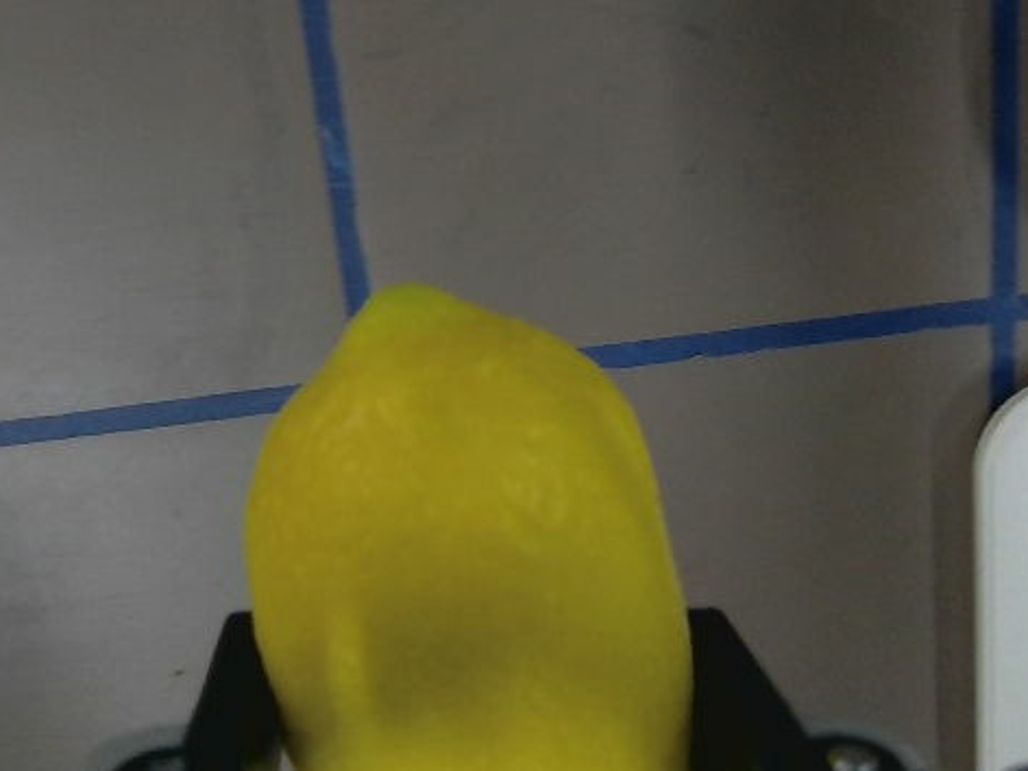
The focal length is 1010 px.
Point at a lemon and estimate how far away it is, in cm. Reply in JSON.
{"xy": [473, 623], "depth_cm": 12.2}
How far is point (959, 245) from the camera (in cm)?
37.1
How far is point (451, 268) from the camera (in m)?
0.369
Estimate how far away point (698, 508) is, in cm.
39.4
